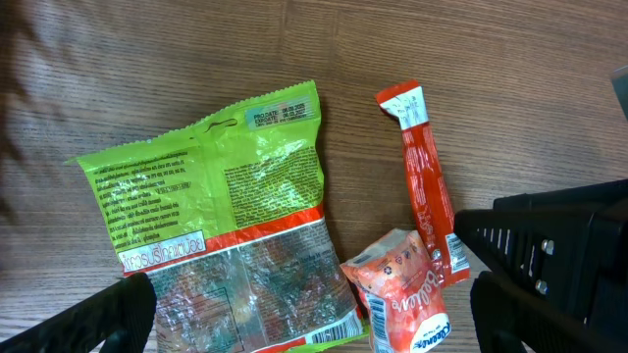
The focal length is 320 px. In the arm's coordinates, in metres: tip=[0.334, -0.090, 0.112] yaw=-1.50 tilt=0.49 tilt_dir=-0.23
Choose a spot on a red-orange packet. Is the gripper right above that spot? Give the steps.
Red-orange packet: pixel (399, 98)
Spot straight below the gripper: (287, 235)
Offset right in the image ≈ 0.077 m
Offset up in the image ≈ 0.090 m
Image right, in the arm's axes = (cos(yaw), sin(yaw)) = (cos(-1.50), sin(-1.50)) = (0.071, -0.997)
Image up, in the arm's axes = (-sin(yaw), cos(yaw)) = (0.997, 0.071)
Move = offset right · image right + offset up · image up = 0.077 · (0.071, -0.997) + 0.090 · (0.997, 0.071) = (0.095, -0.070) m
Target = tip + move = (0.334, -0.090) + (0.095, -0.070) = (0.429, -0.160) m
Length of the move = √(0.095² + (-0.070)²) = 0.118 m
Lined up (within 0.02 m)? 0.118 ≥ 0.02, so no
